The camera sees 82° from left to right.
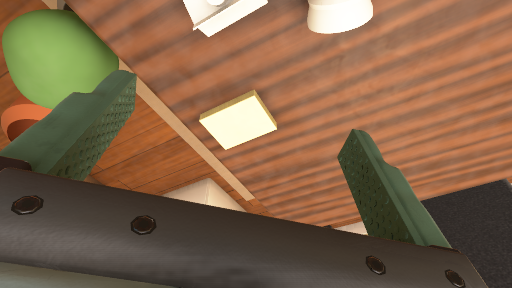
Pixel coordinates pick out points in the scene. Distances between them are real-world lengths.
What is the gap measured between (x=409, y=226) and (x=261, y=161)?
2.053ft

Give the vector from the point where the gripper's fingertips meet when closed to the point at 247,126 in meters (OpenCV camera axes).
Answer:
(-0.013, -0.024, 0.461)

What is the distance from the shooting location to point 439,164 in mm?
742

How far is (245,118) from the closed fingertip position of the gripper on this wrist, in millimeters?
447

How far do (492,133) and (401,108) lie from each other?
24.5 cm

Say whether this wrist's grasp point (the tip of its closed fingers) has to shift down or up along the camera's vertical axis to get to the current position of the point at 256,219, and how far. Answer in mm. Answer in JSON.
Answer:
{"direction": "down", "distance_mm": 30}

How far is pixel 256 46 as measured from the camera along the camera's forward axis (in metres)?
0.51

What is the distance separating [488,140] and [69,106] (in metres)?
0.84

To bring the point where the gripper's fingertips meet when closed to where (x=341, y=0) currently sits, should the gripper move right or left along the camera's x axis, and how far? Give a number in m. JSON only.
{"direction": "right", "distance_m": 0.115}

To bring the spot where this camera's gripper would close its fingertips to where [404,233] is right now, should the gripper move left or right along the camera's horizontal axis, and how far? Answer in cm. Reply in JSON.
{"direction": "right", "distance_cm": 5.6}

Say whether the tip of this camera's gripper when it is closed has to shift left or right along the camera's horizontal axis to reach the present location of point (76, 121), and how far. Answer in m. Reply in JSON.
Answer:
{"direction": "left", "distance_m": 0.054}

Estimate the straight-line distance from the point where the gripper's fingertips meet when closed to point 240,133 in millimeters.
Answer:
476

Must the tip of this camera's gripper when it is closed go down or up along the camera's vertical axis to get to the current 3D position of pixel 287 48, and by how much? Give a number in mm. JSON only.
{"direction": "up", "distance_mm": 154}

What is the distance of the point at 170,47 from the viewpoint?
50.9 centimetres

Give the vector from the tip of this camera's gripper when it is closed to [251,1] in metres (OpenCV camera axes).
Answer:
(-0.001, -0.175, 0.235)

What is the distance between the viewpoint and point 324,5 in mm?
387

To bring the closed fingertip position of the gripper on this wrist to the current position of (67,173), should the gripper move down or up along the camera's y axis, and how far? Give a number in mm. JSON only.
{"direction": "down", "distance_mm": 22}

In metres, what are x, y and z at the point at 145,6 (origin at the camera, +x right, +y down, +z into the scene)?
(-0.173, -0.215, 0.460)

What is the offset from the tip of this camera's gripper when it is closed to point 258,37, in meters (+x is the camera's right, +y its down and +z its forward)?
(0.009, -0.168, 0.346)

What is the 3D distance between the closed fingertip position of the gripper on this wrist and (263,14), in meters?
0.37
